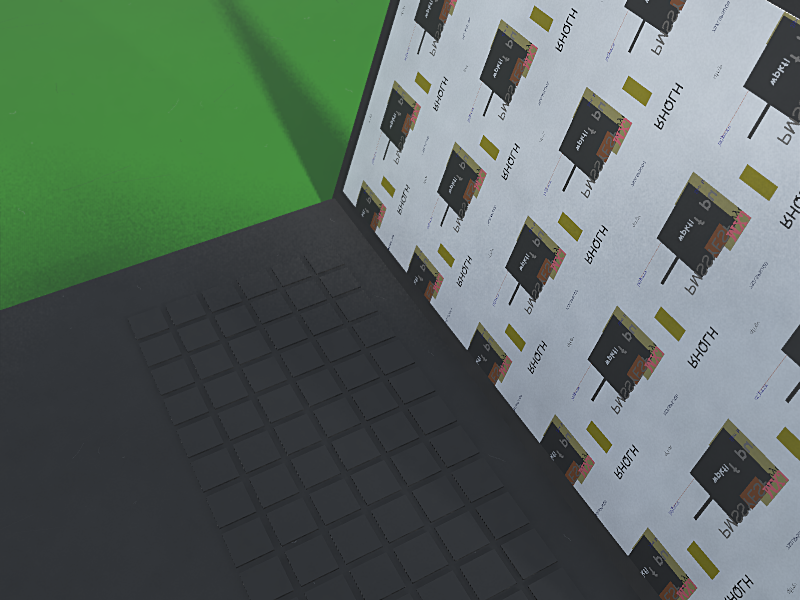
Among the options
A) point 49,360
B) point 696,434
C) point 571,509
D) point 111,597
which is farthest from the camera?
point 49,360

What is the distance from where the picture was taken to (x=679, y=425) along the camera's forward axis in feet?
0.988

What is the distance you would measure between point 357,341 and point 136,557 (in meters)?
0.139

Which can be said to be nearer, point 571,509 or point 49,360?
point 571,509

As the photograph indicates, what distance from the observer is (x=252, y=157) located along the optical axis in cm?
53.5

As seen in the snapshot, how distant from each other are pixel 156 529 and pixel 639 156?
0.772 ft

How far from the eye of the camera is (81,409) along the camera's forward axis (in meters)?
0.386

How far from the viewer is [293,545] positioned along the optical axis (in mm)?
340

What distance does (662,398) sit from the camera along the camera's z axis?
0.306m

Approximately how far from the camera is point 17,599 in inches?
12.78

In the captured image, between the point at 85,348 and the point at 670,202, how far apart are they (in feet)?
0.904

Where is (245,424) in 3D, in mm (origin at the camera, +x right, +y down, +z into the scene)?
(-68, 55, 379)

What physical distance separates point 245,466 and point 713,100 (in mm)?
231

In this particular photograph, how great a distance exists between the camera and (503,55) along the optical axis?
0.359 meters

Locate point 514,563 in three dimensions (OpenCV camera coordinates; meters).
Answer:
(0.044, 0.102, 0.333)

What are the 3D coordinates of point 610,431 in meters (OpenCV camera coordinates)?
(0.080, 0.050, 0.329)

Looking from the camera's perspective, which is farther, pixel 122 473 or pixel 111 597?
pixel 122 473

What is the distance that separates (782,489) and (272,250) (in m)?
0.280

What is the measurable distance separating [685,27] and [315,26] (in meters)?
0.414

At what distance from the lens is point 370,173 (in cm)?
45.4

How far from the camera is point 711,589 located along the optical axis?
0.972ft

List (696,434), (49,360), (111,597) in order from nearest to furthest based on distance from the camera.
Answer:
(696,434) < (111,597) < (49,360)
